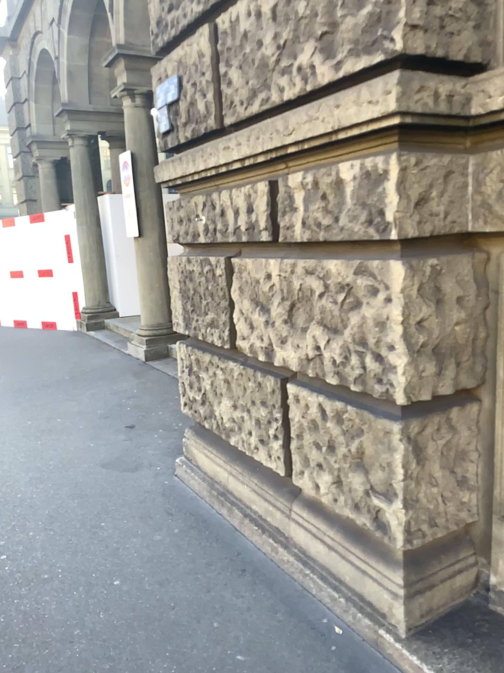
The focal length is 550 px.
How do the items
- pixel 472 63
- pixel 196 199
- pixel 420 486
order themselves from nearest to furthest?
pixel 472 63
pixel 420 486
pixel 196 199

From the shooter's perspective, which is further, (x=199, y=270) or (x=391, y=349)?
(x=199, y=270)

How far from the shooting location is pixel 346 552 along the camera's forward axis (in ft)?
6.91

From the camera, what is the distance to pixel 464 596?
6.43 feet

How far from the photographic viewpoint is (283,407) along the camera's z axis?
2330mm

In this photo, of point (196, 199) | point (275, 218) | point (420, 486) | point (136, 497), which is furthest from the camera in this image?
point (136, 497)

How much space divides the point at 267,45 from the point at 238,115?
0.33 metres

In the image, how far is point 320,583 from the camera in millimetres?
2178

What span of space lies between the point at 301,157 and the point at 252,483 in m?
1.56

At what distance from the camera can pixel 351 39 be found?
1721 millimetres

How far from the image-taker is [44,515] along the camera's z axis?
3082 mm

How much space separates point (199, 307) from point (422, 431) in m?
1.50

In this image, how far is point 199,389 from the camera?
3113 millimetres

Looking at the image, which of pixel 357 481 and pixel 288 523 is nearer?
pixel 357 481

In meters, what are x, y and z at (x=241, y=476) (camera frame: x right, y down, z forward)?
(-0.05, 0.75, 2.82)

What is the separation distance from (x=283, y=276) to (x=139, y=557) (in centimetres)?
149

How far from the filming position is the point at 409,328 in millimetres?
1710

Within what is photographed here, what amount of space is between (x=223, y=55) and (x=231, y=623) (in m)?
2.33

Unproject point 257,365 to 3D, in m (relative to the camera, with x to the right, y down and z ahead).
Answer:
(0.03, 0.16, 2.50)

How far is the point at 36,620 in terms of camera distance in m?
2.22

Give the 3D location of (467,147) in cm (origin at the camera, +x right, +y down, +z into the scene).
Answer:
(69, -58, 177)

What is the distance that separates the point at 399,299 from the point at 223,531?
1.62 m
